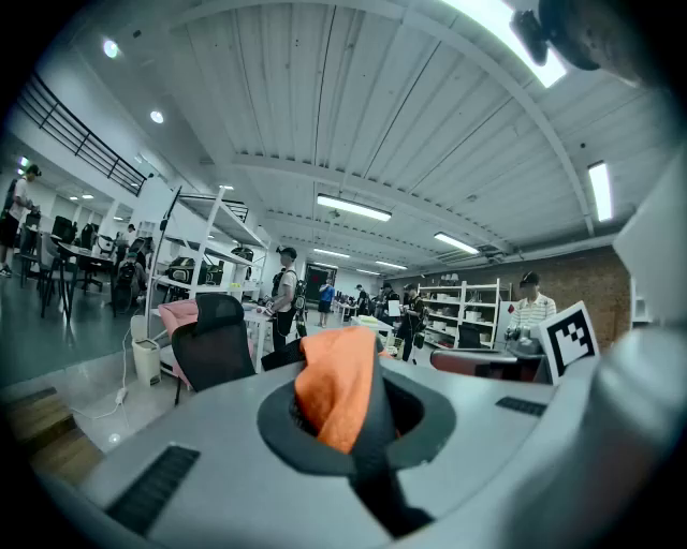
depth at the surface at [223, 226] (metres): 2.03
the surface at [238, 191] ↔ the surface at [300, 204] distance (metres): 1.28
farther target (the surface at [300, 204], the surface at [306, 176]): surface at [300, 204]
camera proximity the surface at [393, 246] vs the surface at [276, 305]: surface at [276, 305]
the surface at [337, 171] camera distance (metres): 2.12
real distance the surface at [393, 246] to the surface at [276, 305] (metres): 3.51
